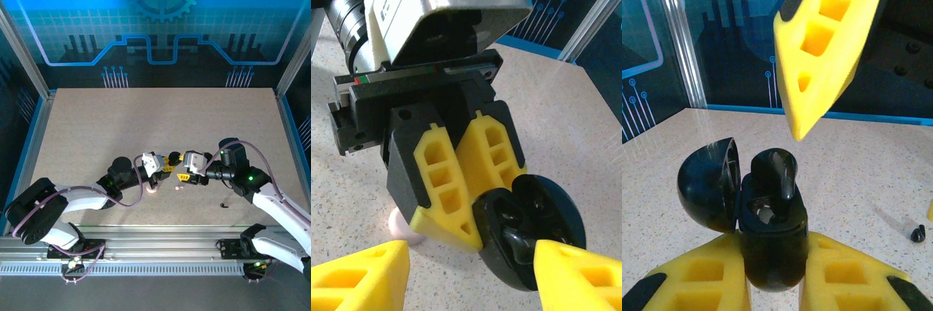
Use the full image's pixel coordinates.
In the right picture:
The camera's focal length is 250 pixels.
Tell me the distance from the camera to point 925,245.
11.6 inches
Is the distance from the camera to the loose black earbud at 918,233 greater than the distance to the curved black earbud at 776,173? (yes/no)
yes
Who's farther from the camera here, the black charging case at 771,249 or point 683,112?
point 683,112
Estimate depth: point 862,28.
3.3 inches
In this picture, how far from the camera is point 795,250?
2.6 inches
What's the camera's distance to point 762,211?
2.9 inches
I'd like to know the distance between the black charging case at 771,249 and the curved black earbud at 776,173.
1.0 inches
